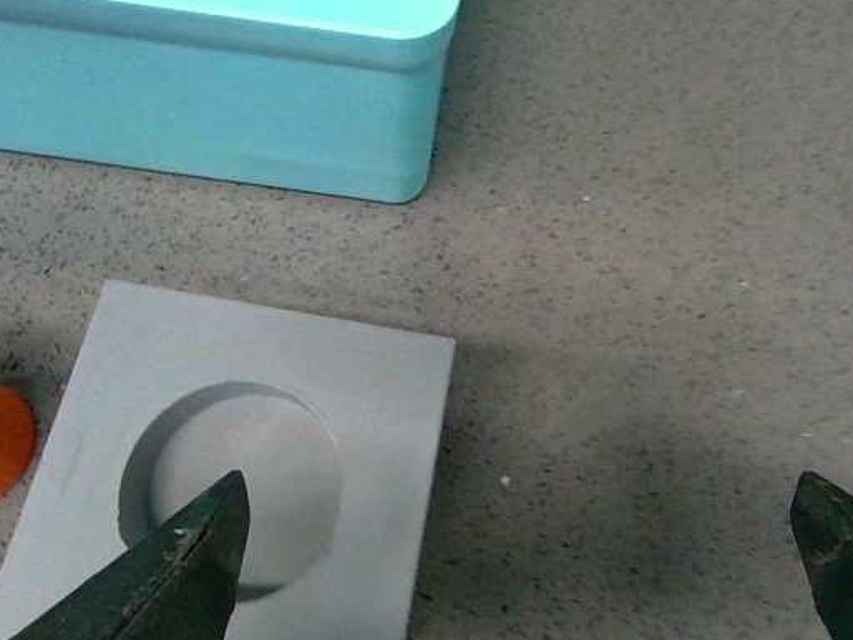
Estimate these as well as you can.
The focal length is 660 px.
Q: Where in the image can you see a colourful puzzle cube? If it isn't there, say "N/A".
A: N/A
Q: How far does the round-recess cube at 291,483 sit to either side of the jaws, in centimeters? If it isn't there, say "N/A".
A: Left: 4.7 cm
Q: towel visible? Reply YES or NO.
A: NO
